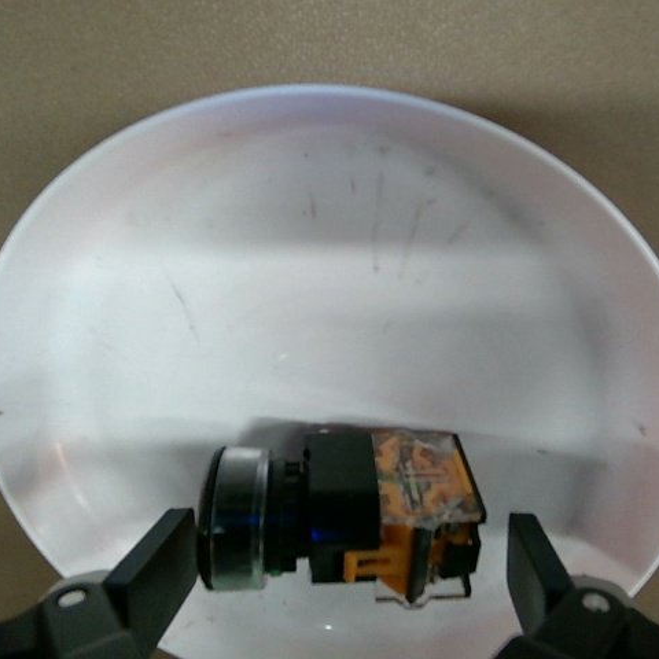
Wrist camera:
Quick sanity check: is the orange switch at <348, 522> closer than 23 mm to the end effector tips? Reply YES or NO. NO.
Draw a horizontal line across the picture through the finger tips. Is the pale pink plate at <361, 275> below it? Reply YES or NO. NO.
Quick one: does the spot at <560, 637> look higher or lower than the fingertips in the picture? Lower.
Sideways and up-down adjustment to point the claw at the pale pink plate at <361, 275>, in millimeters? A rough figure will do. Right: 3 mm and up: 77 mm.
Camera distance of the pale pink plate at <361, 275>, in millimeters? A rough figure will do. Around 134 mm.
